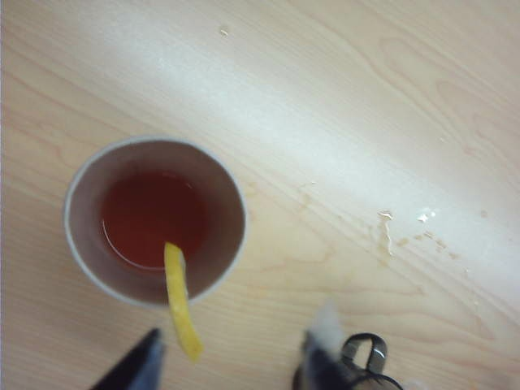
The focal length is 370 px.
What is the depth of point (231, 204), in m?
0.181
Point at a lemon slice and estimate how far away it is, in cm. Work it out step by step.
Location: (188, 339)
Opposite edges: (168, 242), (193, 361)
Size in pixels = √((193 − 168)² + (361 − 242)²) = 122 px
Physical size ≈ 4.8 cm
Distance from the camera = focal length × physical size ÷ size in pixels = 370 × 4.8 ÷ 122 = 14.6 cm
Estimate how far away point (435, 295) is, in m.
0.319
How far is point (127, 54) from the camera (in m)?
0.251
